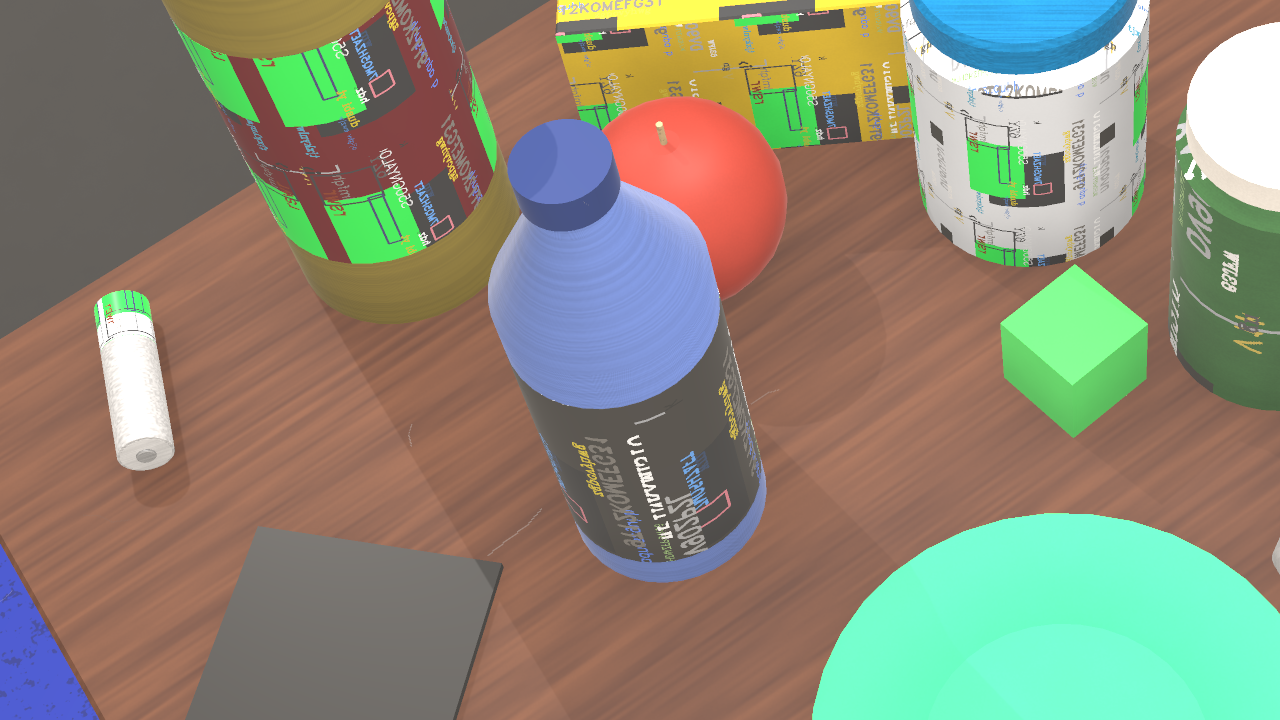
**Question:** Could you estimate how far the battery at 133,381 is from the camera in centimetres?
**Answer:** roughly 82.6 centimeters

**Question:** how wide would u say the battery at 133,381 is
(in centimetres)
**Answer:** roughly 2.0 centimeters

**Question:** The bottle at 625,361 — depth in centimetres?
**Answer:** roughly 65.4 centimeters

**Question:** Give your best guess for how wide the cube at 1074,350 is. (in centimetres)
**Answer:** roughly 4.8 centimeters

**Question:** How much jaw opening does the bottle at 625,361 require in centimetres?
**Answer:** roughly 6.6 centimeters

